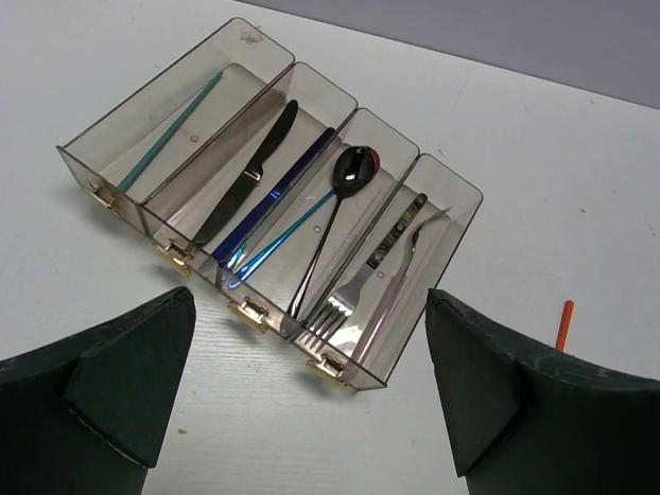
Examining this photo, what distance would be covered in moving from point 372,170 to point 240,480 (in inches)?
12.46

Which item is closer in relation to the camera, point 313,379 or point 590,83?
point 313,379

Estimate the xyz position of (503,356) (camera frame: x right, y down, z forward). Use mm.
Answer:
(35, 22, 85)

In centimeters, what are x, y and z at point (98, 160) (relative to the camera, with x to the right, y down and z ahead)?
(-20.9, -7.8, 36.9)

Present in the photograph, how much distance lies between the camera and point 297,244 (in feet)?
1.350

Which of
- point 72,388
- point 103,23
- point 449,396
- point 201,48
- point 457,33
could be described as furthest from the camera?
point 457,33

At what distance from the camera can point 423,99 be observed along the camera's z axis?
1.759 ft

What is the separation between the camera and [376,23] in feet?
1.775

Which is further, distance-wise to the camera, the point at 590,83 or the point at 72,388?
the point at 590,83

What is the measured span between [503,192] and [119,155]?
43.2cm

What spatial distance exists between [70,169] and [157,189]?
75mm

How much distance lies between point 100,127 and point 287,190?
0.176 m

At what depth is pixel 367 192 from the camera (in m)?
0.457

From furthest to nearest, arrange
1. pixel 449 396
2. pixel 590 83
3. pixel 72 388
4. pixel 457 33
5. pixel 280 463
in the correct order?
pixel 590 83 → pixel 457 33 → pixel 280 463 → pixel 449 396 → pixel 72 388

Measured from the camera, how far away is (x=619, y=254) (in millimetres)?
527

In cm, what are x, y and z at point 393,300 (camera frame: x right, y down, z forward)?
(6.3, 5.3, 41.6)

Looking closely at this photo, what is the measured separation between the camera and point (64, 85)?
409 millimetres

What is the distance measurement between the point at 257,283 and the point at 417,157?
0.666 feet

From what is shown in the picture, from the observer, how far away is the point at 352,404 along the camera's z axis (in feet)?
1.213

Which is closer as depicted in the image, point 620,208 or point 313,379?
point 313,379

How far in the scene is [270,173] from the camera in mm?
433

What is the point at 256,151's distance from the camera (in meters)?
0.438

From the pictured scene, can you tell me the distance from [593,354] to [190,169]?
0.471 metres
